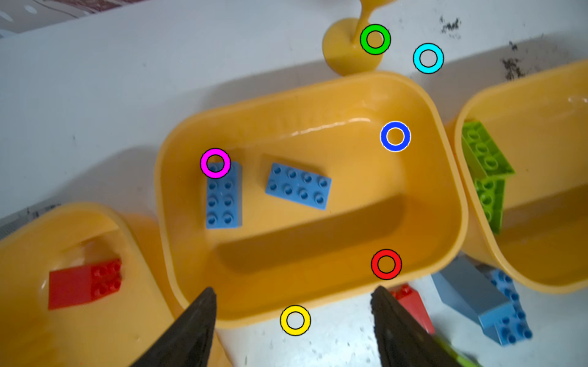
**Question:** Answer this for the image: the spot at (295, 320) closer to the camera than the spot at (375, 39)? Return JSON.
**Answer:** {"estimate": true}

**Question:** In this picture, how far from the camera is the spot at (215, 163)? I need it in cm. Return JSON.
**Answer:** {"estimate_cm": 21.3}

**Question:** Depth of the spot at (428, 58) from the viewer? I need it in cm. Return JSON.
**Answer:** {"estimate_cm": 25.5}

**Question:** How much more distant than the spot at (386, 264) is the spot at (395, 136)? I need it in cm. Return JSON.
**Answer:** {"estimate_cm": 4.6}

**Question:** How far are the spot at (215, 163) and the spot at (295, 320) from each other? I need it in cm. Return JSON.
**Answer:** {"estimate_cm": 17.5}

